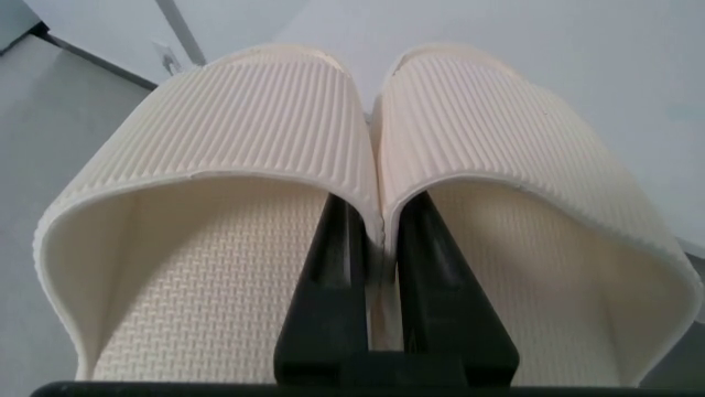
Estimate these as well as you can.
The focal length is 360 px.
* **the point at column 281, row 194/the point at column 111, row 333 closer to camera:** The point at column 111, row 333
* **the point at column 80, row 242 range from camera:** 0.150 m
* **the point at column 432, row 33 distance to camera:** 0.378 m
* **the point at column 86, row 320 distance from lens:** 0.159 m
